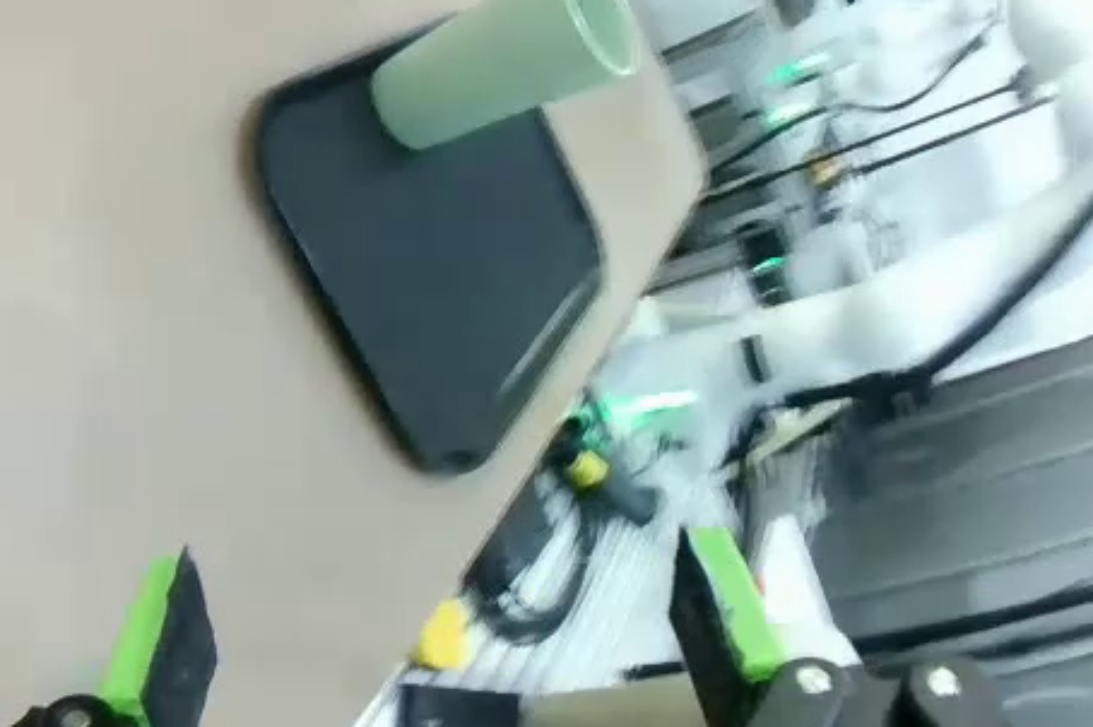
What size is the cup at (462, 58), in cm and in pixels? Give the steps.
Real span ≈ 17.4 cm
Opposite edges: (372, 92), (623, 0)
Span in the image = √((623 − 372)² + (92 − 0)²) = 267 px
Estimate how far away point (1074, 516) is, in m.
3.077
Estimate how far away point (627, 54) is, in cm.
52.3
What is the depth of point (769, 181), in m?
2.594
